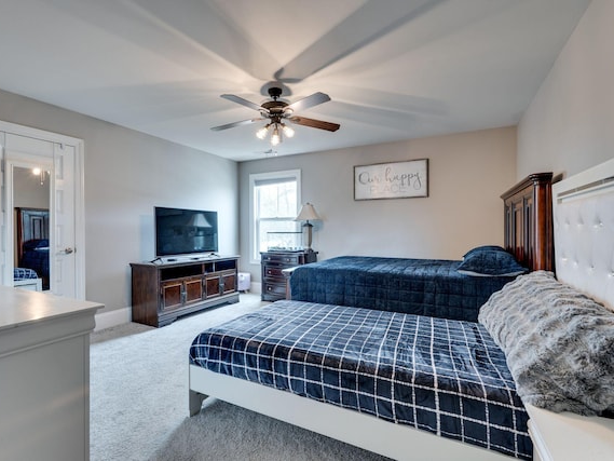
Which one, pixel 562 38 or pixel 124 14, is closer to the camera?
pixel 124 14

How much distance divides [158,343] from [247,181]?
3342mm

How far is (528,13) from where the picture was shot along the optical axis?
6.20 feet

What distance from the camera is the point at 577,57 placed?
203 centimetres

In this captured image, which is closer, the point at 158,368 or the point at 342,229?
the point at 158,368

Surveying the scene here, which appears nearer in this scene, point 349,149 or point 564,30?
point 564,30

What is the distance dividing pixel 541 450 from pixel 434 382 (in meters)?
0.45

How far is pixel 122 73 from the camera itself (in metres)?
2.47

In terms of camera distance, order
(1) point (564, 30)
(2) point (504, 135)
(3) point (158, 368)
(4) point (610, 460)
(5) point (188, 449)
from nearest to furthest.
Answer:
(4) point (610, 460), (5) point (188, 449), (1) point (564, 30), (3) point (158, 368), (2) point (504, 135)

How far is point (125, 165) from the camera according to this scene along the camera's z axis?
3.86 meters

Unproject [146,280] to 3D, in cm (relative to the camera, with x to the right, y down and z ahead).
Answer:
(-201, 62, 379)

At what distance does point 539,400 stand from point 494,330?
0.77m

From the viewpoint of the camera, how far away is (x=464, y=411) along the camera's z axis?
134cm

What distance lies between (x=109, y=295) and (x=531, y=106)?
507 centimetres

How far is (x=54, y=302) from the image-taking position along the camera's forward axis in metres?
1.12

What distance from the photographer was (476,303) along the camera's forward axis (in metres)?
2.60

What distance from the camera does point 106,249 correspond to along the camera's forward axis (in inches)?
143

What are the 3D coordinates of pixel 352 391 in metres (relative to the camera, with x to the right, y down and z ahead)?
(0.22, 0.79, 1.54)

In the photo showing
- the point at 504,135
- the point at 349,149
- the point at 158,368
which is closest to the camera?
the point at 158,368

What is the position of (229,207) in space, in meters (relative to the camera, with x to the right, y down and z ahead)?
(-1.42, -0.41, 5.60)

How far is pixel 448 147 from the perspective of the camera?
429 centimetres

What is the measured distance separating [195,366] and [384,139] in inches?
150

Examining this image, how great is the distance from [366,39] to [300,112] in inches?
58.3
